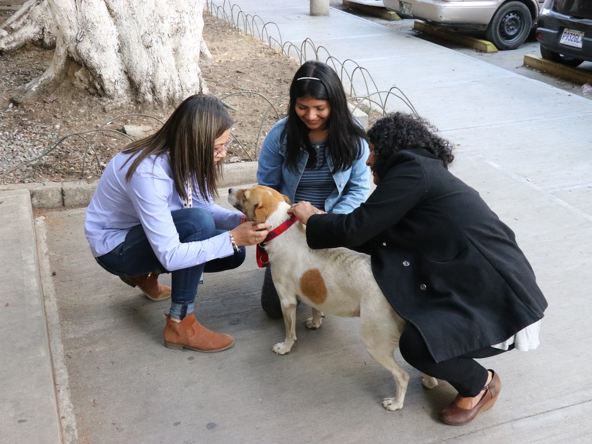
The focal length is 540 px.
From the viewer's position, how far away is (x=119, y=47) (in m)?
6.16

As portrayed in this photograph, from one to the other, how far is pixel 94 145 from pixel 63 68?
1460 millimetres

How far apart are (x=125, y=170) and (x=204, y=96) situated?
565mm

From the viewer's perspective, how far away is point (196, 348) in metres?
3.10

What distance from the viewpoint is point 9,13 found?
12.2 m

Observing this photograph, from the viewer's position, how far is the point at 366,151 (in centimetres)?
342

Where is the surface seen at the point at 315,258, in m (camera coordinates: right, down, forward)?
(0.10, 0.19, 2.83)

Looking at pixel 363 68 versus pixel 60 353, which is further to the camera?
pixel 363 68

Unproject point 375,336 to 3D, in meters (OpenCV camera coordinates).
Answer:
(0.38, 0.55, 2.59)

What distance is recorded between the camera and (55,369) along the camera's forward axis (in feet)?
9.52

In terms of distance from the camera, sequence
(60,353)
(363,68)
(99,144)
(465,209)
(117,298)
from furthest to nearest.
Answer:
(363,68)
(99,144)
(117,298)
(60,353)
(465,209)

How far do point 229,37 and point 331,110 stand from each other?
808 centimetres

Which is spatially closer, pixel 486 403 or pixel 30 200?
pixel 486 403

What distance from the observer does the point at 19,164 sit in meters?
5.13

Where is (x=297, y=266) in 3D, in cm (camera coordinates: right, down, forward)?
(1, 24, 287)

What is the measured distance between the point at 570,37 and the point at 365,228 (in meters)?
7.18

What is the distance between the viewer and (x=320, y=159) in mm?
3335

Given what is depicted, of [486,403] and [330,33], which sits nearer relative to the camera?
[486,403]

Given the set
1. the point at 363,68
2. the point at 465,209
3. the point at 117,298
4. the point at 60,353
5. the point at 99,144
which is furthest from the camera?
the point at 363,68

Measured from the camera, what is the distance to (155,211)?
2744mm

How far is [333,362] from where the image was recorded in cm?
306

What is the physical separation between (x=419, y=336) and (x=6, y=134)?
206 inches

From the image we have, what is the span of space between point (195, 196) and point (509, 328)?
1867 millimetres
